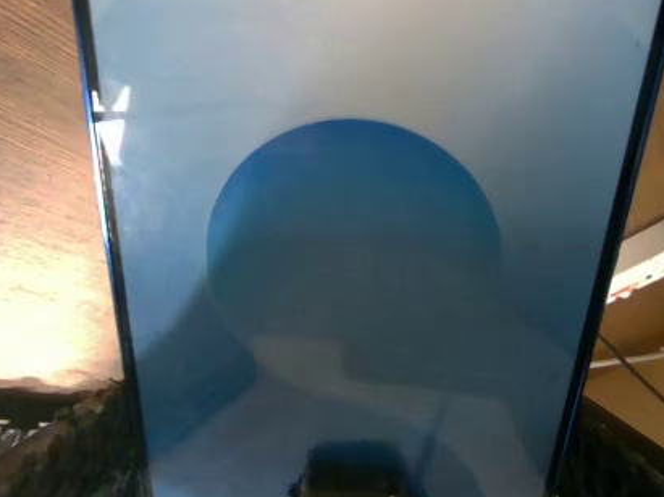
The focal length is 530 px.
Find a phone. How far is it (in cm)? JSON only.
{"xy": [369, 102], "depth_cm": 6.8}
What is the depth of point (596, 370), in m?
0.778
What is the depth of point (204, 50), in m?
0.066
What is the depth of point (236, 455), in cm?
9.2
